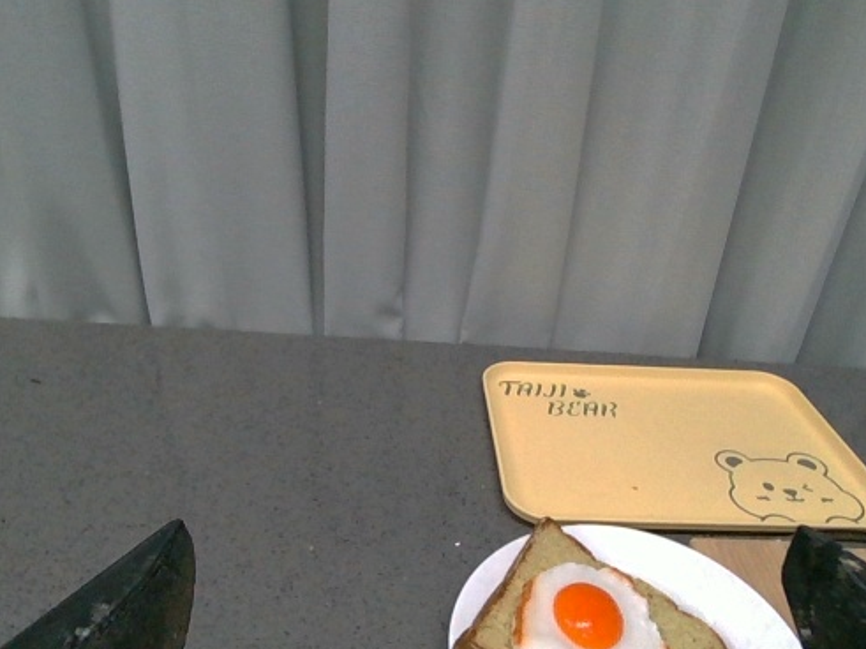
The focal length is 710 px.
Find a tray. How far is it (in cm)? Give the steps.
Position in the image: (644, 447)
Edges: (493, 441), (856, 455)
Size in pixels = √((856 − 493)² + (455 − 441)²) = 363 px
Actual size ≈ 31.5 cm
Depth = focal length × actual size / size in pixels = 710 × 31.5 / 363 = 61.6 cm
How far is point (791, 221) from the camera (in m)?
0.68
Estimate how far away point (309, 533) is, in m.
0.50
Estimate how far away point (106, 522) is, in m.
0.50
